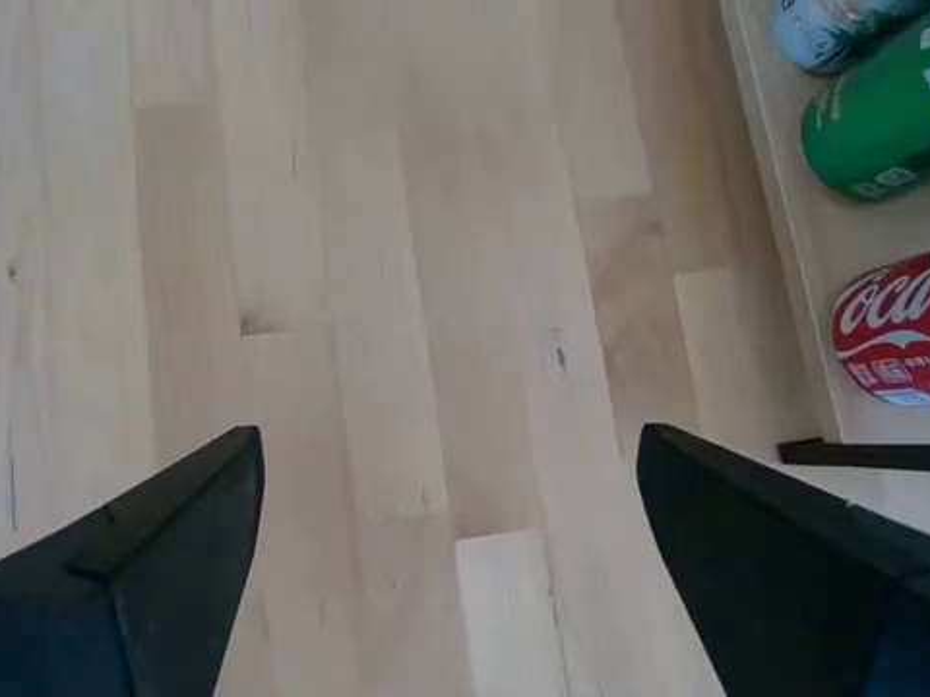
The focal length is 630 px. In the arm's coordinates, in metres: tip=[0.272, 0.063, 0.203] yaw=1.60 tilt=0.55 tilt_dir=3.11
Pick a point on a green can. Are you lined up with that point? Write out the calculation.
Green can: at (911, 117)
Going straight down, the gripper lands at: (396, 463)
Error right in the image ≈ 0.205 m
Error up in the image ≈ 0.138 m
Image right, in the arm's axes = (cos(yaw), sin(yaw)) = (cos(1.60), sin(1.60)) = (-0.029, 1.000)
Image up, in the arm's axes = (-sin(yaw), cos(yaw)) = (-1.000, -0.029)
Move = error right * image right + error up * image up = 0.205 * (-0.029, 1.000) + 0.138 * (-1.000, -0.029) = (-0.144, 0.201) m
New position = tip + move = (0.272, 0.063) + (-0.144, 0.201) = (0.128, 0.264) m
Distance to move = sqrt((-0.144)^2 + 0.201^2) = 0.247 m
Lined up (within 0.02 m)? 0.247 >= 0.02, so no
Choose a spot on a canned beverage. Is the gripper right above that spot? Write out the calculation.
Canned beverage: at (826, 30)
Going straight down, the gripper lands at: (396, 463)
Error right in the image ≈ 0.202 m
Error up in the image ≈ 0.203 m
Image right, in the arm's axes = (cos(yaw), sin(yaw)) = (cos(1.60), sin(1.60)) = (-0.029, 1.000)
Image up, in the arm's axes = (-sin(yaw), cos(yaw)) = (-1.000, -0.029)
Move = error right * image right + error up * image up = 0.202 * (-0.029, 1.000) + 0.203 * (-1.000, -0.029) = (-0.209, 0.196) m
New position = tip + move = (0.272, 0.063) + (-0.209, 0.196) = (0.063, 0.259) m
Distance to move = sqrt((-0.209)^2 + 0.196^2) = 0.287 m
Lined up (within 0.02 m)? 0.287 >= 0.02, so no
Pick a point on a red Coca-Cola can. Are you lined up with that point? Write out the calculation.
Red Coca-Cola can: at (925, 310)
Going straight down, the gripper lands at: (396, 463)
Error right in the image ≈ 0.206 m
Error up in the image ≈ 0.059 m
Image right, in the arm's axes = (cos(yaw), sin(yaw)) = (cos(1.60), sin(1.60)) = (-0.029, 1.000)
Image up, in the arm's axes = (-sin(yaw), cos(yaw)) = (-1.000, -0.029)
Move = error right * image right + error up * image up = 0.206 * (-0.029, 1.000) + 0.059 * (-1.000, -0.029) = (-0.065, 0.204) m
New position = tip + move = (0.272, 0.063) + (-0.065, 0.204) = (0.207, 0.267) m
Distance to move = sqrt((-0.065)^2 + 0.204^2) = 0.214 m
Lined up (within 0.02 m)? 0.214 >= 0.02, so no
